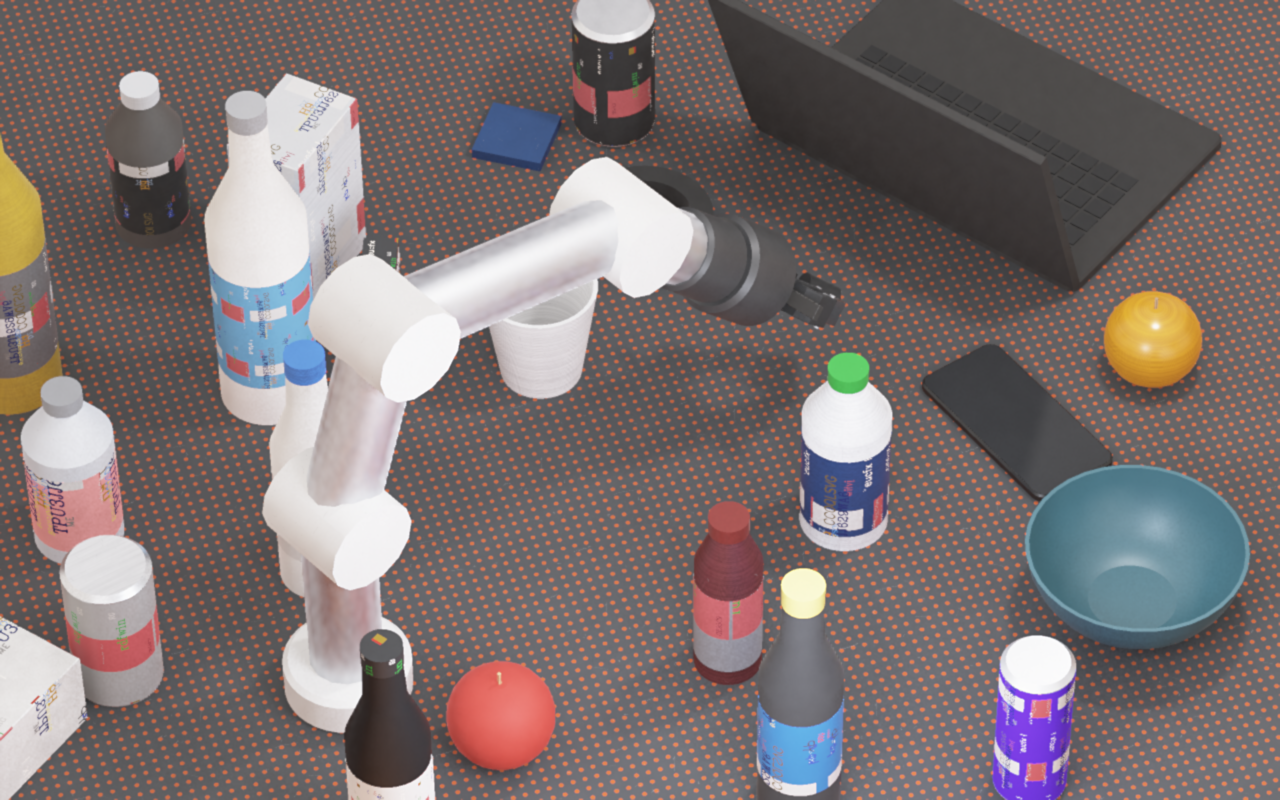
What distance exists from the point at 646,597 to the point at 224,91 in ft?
2.135

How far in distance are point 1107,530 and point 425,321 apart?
0.619 metres

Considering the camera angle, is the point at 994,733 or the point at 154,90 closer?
the point at 994,733

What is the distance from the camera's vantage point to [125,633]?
369.4 cm

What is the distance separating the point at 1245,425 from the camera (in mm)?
3940

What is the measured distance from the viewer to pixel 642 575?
12.595 feet

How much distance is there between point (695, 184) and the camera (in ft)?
13.426

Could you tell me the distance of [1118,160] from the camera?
13.534 ft

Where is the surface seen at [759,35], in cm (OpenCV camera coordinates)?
(9.3, -28.3, 400.0)

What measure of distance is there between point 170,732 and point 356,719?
0.252 m

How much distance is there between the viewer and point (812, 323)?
12.631ft

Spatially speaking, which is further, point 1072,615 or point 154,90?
point 154,90

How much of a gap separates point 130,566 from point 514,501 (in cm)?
34.2

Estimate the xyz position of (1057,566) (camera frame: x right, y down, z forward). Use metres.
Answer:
(0.310, 0.124, 3.818)

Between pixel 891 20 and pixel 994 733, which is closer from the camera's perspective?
pixel 994 733

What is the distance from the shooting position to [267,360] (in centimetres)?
389.6

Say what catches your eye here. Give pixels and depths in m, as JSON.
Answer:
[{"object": "tile", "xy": [516, 136], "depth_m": 4.153}]

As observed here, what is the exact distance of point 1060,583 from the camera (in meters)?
3.813
